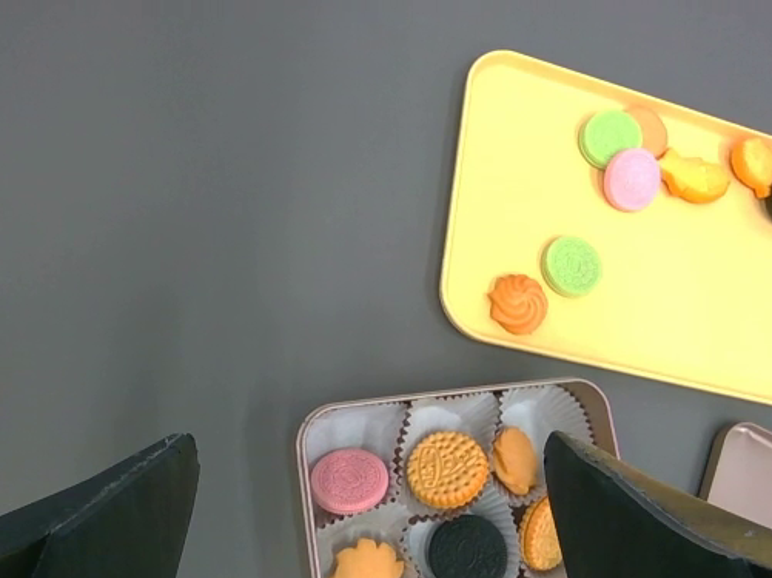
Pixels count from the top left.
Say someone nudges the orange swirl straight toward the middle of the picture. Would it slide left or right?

left

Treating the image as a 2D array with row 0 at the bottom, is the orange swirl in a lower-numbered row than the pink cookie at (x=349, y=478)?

no

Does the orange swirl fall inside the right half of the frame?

yes

